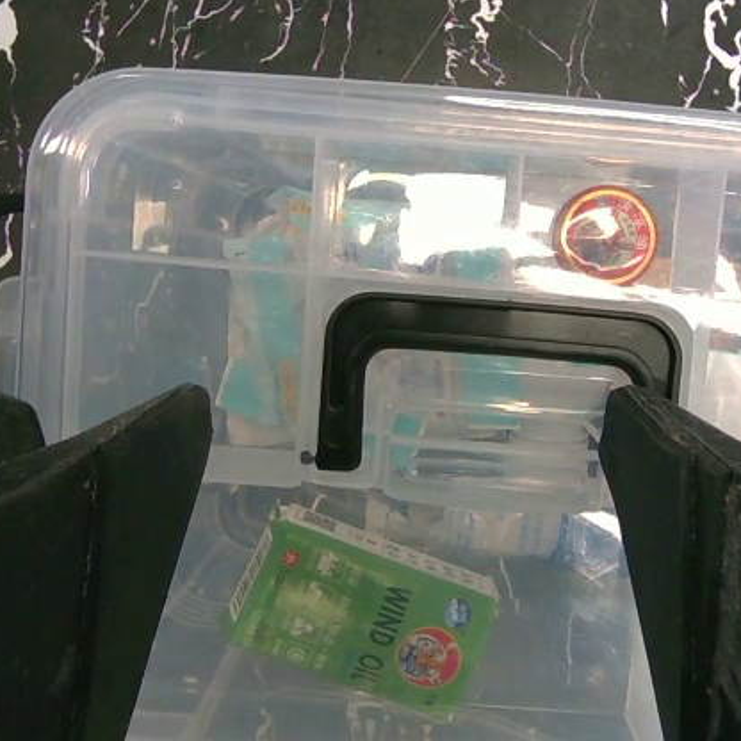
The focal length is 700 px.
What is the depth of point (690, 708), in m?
0.10
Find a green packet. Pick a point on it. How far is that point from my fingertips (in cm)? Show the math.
Where the fingertips would meet: pixel (406, 399), depth ≈ 14.9 cm
Green packet: pixel (333, 599), depth ≈ 16.3 cm
Forward = object depth - fingertip depth = 16.3 - 14.9 = 1.4 cm
Right of the fingertips ≈ -1.8 cm
Down from the fingertips ≈ 4.8 cm
Straight-line distance = √(forward² + right² + down²) = √(1.4² + (-1.8)² + 4.8²) = 5.3 cm
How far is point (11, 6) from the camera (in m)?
0.28
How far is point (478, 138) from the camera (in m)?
0.15
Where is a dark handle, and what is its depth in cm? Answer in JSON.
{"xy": [369, 323], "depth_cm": 15.2}
